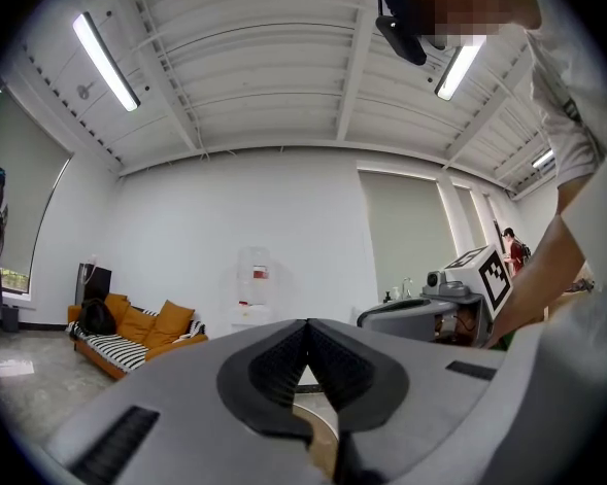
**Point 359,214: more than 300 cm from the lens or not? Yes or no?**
no

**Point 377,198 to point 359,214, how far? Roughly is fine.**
48 cm

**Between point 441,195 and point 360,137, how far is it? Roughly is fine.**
167 cm

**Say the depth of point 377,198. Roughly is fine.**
190 cm

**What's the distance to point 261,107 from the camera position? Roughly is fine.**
151 cm

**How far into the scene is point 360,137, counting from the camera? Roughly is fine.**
187 cm

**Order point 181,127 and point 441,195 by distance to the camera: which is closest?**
point 181,127

